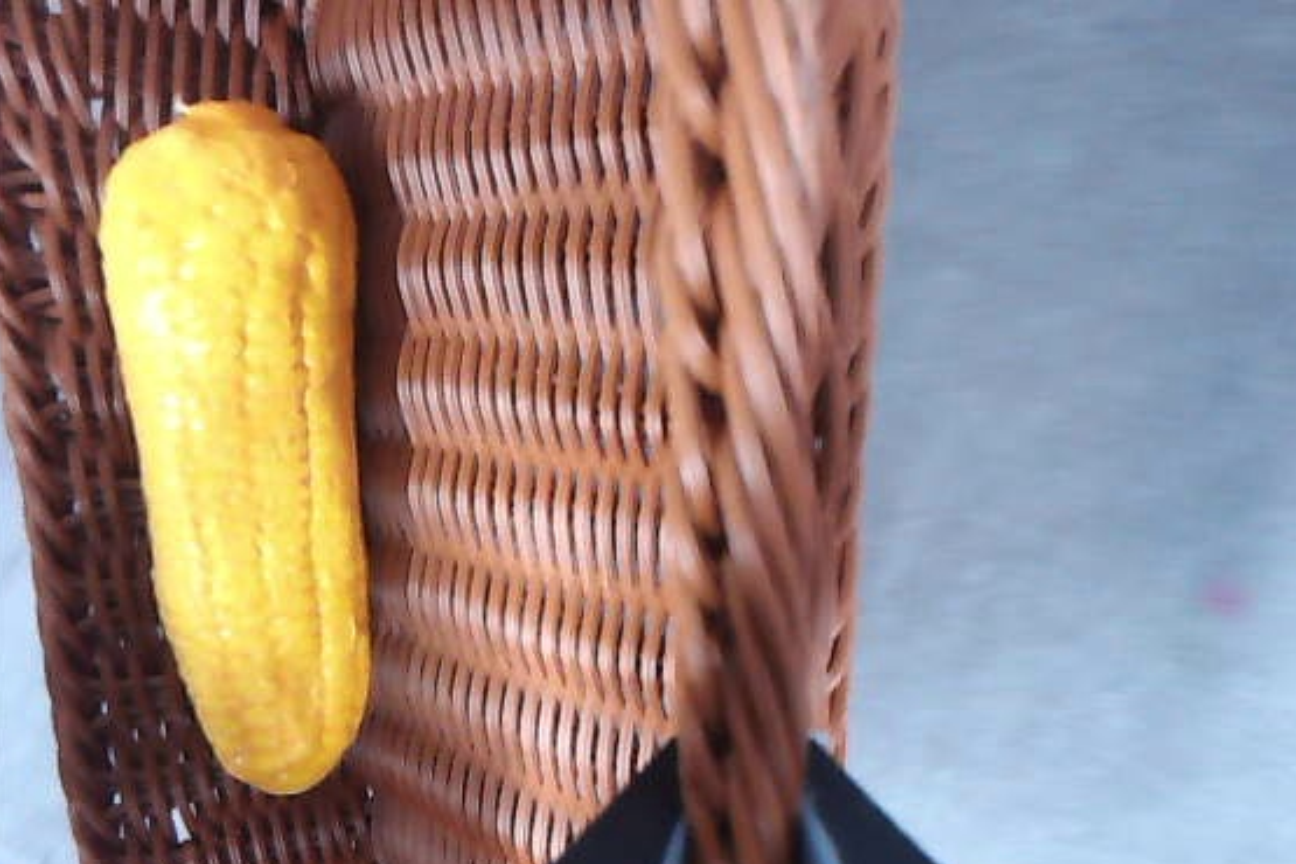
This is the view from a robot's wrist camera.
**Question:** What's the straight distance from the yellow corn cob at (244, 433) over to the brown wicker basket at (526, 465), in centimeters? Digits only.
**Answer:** 6.0

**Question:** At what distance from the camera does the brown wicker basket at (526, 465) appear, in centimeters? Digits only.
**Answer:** 19.4

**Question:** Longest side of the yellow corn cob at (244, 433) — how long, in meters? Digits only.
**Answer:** 0.142

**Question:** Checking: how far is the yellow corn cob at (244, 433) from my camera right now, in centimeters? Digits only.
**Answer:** 20.7

